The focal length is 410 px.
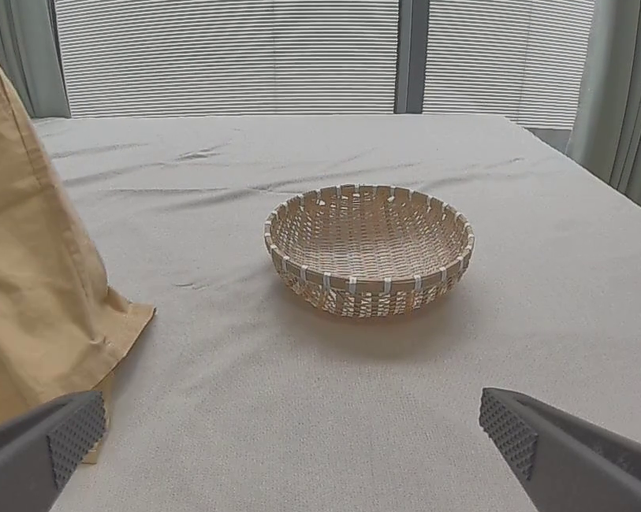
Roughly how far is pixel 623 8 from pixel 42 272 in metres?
1.808

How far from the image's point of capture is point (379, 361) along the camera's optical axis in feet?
1.454

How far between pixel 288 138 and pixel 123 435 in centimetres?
92.4

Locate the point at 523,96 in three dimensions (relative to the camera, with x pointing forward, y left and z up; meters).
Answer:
(1.429, -0.805, 0.597)

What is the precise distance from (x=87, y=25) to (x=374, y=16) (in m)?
1.127

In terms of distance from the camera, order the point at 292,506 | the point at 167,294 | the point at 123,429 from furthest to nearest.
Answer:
the point at 167,294
the point at 123,429
the point at 292,506

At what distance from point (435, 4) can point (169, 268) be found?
50.44 inches

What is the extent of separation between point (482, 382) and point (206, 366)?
29.3 centimetres

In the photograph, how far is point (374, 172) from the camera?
0.899m

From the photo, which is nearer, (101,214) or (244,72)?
(101,214)

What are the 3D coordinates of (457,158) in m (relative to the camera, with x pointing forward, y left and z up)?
(1.001, -0.354, 0.242)

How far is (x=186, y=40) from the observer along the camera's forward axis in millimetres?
1347

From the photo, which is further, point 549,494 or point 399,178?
point 399,178

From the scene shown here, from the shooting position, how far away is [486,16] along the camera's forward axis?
4.164 ft

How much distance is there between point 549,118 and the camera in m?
1.478

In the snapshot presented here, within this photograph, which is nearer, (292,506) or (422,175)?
(292,506)

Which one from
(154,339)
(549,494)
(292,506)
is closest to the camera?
(549,494)

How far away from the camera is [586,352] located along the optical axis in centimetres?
44.0

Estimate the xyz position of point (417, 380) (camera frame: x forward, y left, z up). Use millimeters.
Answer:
(422, -101, -130)

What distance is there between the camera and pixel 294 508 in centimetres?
31.2

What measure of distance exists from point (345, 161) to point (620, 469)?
3.102 ft

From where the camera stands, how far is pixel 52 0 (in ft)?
3.907

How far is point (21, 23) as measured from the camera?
1.115 metres
